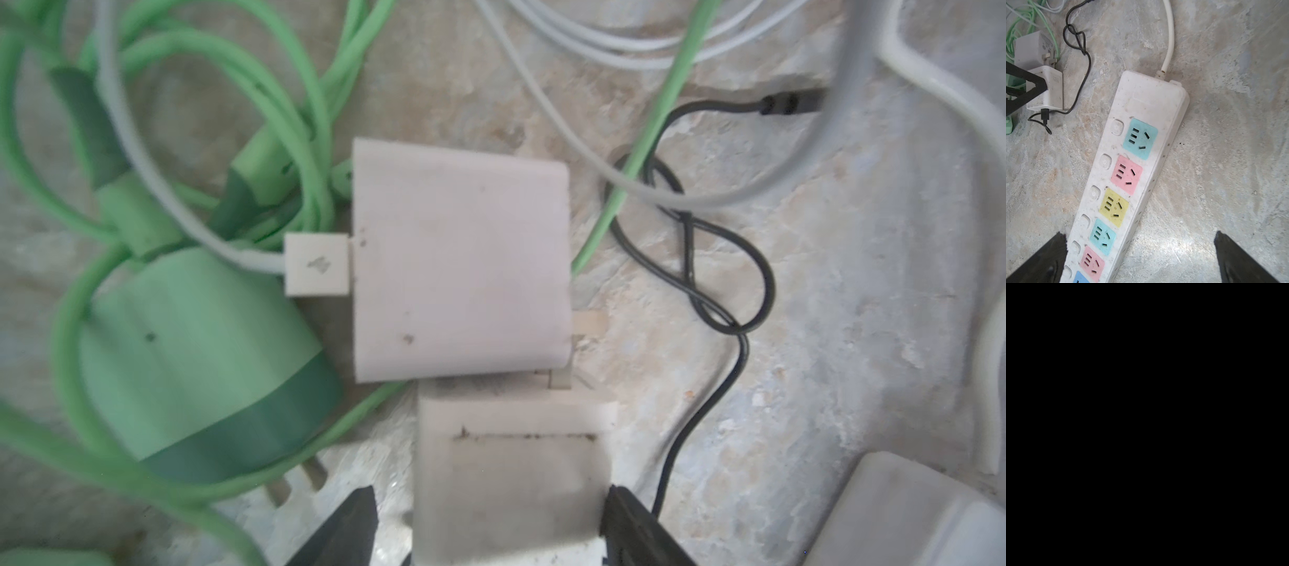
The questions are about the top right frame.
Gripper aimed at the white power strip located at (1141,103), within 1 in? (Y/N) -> N
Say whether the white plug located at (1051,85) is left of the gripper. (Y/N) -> Y
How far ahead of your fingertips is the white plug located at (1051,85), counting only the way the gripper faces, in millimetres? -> 207
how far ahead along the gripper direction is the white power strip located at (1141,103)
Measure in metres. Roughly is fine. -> 0.12
